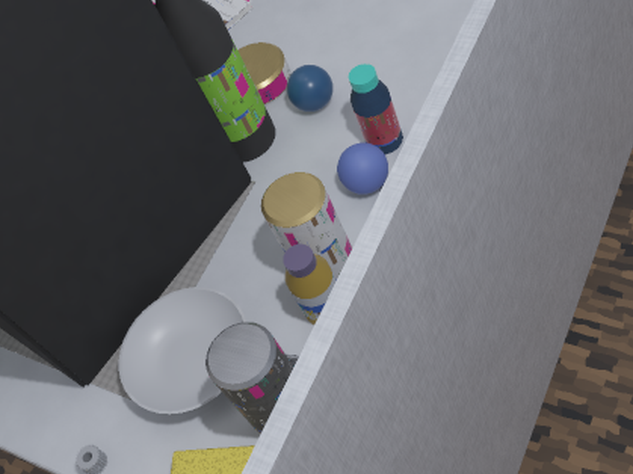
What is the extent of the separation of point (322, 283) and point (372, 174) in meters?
0.16

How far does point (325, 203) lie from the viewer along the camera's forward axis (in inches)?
33.68

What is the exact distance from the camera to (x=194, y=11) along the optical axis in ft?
2.98

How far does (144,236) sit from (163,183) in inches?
2.36

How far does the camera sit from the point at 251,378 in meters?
0.76

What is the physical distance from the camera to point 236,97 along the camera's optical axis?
991mm

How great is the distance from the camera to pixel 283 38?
1.18m

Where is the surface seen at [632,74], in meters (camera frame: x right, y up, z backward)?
(0.542, 0.279, -1.530)

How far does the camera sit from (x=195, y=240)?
1.00 meters

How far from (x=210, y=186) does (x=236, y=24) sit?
328 millimetres

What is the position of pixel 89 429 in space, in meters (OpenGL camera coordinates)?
(-0.237, -0.201, -0.925)

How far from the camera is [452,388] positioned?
100.0cm

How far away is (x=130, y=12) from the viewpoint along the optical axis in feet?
2.65

